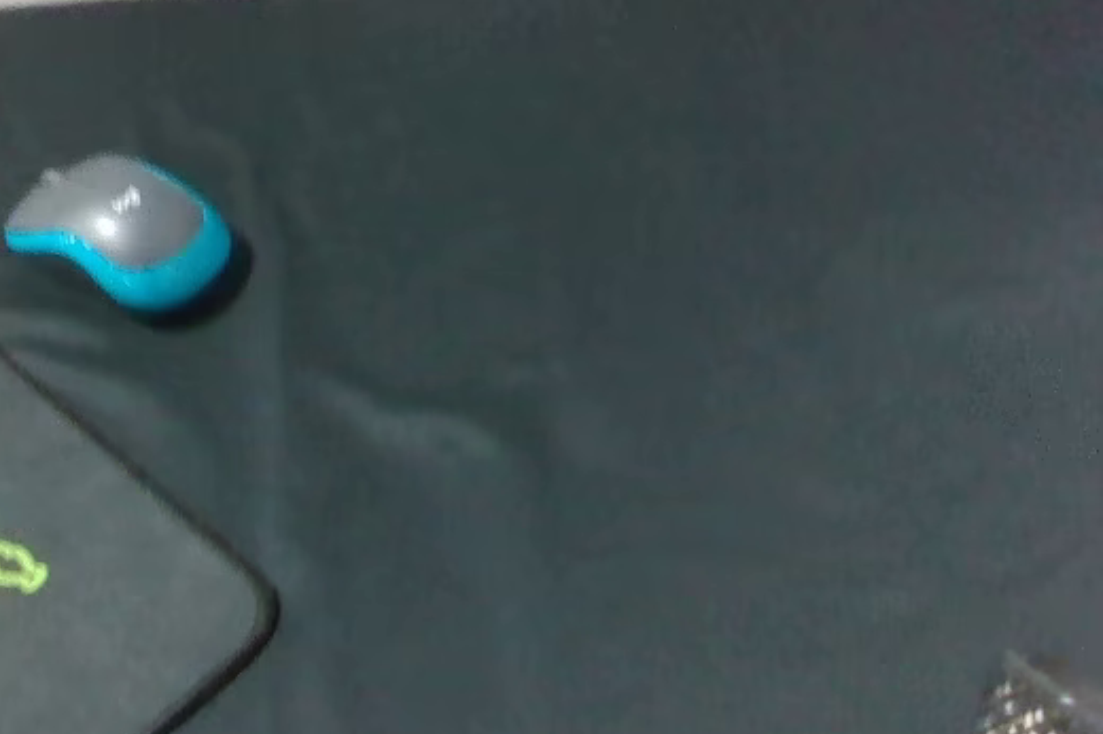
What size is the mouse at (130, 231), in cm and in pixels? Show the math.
Real size: about 8.1 cm
Edges: (37, 184), (216, 275)
Apparent size = sqrt((216 - 37)^2 + (275 - 184)^2) = 201 px
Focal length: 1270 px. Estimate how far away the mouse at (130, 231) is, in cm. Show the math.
Depth = focal length * real size / apparent size = 1270 * 8.1 / 201 = 51.2 cm
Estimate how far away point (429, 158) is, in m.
0.534
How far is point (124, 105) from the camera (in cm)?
57.8
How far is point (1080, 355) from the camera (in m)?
0.433
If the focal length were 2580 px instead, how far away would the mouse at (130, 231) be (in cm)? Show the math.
Depth = focal length * real size / apparent size = 2580 * 8.1 / 201 = 104.0 cm
